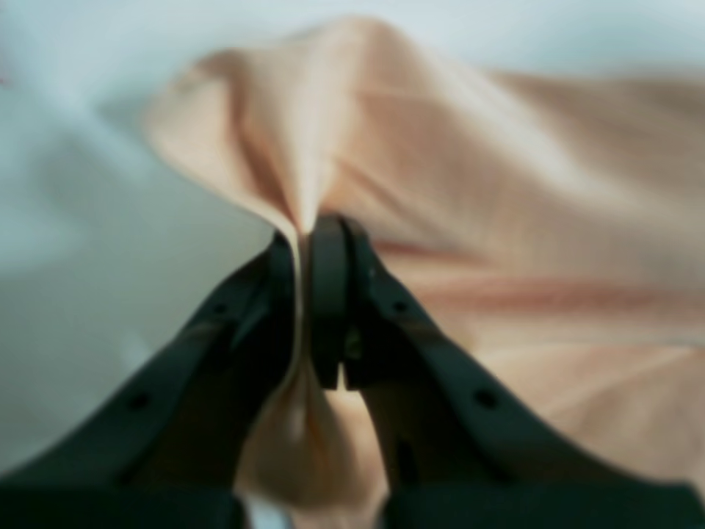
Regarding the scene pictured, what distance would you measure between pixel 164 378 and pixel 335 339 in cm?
4.2

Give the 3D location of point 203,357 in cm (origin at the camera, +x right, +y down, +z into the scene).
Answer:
(-2.6, 1.6, 6.8)

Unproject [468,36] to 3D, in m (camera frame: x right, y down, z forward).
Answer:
(0.050, -0.100, 0.181)

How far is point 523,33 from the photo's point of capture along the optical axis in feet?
0.589

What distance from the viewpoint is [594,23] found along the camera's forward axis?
0.177 meters

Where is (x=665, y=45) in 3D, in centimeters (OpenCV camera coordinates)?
(12.7, -8.9, 17.4)

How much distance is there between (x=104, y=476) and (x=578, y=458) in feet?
0.201

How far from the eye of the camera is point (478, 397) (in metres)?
0.065

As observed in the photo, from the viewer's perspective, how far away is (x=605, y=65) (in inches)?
6.81

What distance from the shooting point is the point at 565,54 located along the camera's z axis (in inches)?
6.92

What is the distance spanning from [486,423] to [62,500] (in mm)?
53

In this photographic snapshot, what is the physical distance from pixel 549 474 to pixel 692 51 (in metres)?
0.199

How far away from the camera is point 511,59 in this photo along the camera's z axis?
0.177 meters

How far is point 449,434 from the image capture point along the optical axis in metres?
0.063

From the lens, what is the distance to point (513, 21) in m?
0.180

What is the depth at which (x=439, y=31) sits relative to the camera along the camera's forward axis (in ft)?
0.598
